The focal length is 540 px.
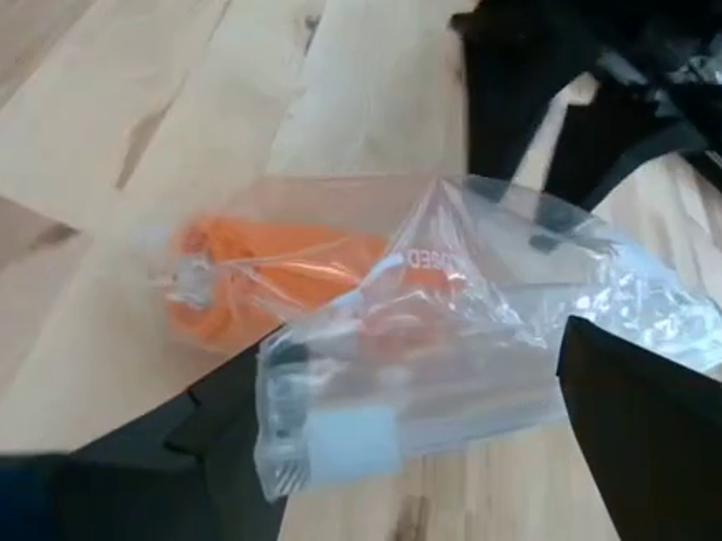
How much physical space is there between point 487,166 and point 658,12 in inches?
3.09

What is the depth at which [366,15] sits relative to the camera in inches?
13.04

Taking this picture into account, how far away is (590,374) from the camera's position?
0.090m

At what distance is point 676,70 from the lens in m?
0.205

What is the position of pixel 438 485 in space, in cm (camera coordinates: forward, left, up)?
(21.8, -3.1, -8.7)

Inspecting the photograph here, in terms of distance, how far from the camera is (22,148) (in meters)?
0.179

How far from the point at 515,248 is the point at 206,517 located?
0.423 ft

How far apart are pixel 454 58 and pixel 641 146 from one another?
0.190 m

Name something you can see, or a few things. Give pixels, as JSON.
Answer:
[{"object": "clear plastic bag", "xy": [466, 330]}]

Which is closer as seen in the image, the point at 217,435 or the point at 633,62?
the point at 217,435

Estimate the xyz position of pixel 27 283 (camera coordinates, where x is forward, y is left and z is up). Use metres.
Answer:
(0.163, 0.100, -0.004)

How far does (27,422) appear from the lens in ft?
0.490

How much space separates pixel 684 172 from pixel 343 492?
53.9cm

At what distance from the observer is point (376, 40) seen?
12.84 inches

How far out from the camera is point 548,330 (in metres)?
0.154

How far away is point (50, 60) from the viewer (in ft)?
0.647

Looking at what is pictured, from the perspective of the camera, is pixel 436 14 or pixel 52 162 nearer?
pixel 52 162

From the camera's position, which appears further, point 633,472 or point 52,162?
point 52,162
